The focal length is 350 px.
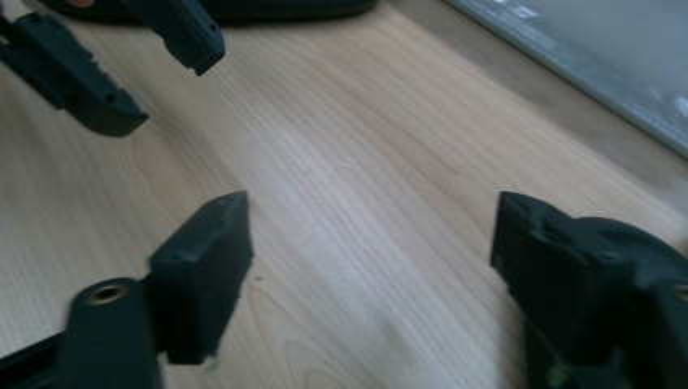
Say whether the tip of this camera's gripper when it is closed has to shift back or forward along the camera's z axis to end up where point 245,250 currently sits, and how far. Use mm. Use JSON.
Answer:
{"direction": "back", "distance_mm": 24}

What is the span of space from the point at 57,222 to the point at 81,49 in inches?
4.79

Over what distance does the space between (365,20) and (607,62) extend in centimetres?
18.0

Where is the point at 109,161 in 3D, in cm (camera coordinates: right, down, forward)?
(-13.2, -1.9, 19.7)

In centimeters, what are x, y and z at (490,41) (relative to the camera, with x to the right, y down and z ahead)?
(11.2, -11.6, 26.6)

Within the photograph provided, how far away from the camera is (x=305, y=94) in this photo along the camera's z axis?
0.753 feet

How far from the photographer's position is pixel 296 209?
0.188 meters

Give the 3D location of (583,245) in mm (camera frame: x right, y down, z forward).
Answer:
(46, 10, 67)

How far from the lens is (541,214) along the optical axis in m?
0.081

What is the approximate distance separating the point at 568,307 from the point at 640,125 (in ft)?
0.736

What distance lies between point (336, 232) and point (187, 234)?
114mm

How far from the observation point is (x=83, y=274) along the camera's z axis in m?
0.166

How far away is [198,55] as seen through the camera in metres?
0.153

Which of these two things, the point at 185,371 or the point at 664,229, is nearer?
the point at 185,371

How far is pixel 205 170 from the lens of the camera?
0.647ft

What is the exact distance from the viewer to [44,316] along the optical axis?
156 millimetres

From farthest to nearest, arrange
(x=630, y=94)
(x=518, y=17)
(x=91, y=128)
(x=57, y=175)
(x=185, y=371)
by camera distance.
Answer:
1. (x=518, y=17)
2. (x=630, y=94)
3. (x=57, y=175)
4. (x=185, y=371)
5. (x=91, y=128)

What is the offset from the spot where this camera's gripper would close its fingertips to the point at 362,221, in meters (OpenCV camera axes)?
(0.001, 0.008, 0.075)

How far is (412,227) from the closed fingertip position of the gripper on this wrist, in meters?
0.080

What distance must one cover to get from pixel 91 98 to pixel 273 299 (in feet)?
0.356

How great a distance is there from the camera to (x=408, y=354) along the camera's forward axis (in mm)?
156

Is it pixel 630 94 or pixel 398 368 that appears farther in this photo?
pixel 630 94

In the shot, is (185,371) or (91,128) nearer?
(91,128)

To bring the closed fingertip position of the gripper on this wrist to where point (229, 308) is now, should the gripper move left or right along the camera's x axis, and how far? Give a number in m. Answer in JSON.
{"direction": "left", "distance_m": 0.034}

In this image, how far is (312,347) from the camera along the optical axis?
15.5cm

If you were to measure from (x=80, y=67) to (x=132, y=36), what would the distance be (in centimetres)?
19.0

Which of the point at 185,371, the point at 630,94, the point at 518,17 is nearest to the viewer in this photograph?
the point at 185,371
